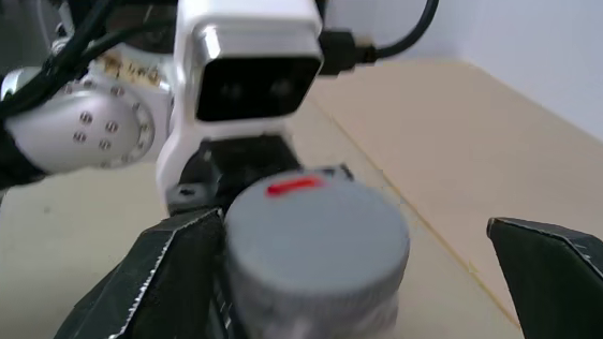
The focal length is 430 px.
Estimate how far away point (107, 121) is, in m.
0.23
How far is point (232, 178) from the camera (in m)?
0.16
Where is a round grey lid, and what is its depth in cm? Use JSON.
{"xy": [313, 239], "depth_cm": 10.3}
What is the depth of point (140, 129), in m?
0.24
